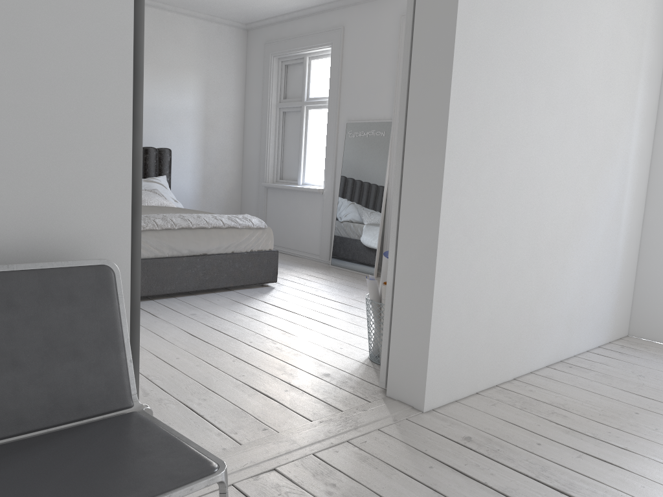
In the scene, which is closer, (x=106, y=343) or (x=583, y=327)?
(x=106, y=343)

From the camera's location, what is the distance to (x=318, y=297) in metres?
4.70

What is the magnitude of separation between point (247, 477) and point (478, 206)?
59.2 inches

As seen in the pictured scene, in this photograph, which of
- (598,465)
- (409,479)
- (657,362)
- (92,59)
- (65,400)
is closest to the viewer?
(65,400)

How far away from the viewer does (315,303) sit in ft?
14.6

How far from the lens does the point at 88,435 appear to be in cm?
123

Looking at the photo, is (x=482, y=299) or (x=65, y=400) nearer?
(x=65, y=400)

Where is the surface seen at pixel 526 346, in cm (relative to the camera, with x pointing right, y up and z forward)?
(105, -54, 309)

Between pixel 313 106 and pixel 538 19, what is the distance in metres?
4.10

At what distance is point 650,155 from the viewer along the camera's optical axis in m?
3.89

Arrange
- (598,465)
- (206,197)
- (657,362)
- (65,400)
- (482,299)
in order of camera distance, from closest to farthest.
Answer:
(65,400) < (598,465) < (482,299) < (657,362) < (206,197)

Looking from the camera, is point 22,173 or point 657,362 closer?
point 22,173

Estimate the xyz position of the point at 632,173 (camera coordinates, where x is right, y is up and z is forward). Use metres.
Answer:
(1.95, 0.47, 3.72)

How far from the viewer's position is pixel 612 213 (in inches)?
142

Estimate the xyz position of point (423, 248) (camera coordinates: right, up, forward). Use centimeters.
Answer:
(40, -1, 250)

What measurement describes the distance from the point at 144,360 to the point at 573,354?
2.51 meters

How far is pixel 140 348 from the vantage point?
10.4 ft

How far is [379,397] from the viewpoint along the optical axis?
8.82ft

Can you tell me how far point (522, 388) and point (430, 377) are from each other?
2.18 feet

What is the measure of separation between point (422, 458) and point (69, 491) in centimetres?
142

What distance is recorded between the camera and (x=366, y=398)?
2665mm

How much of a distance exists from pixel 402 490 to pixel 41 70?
163 centimetres

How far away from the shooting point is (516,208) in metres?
2.83
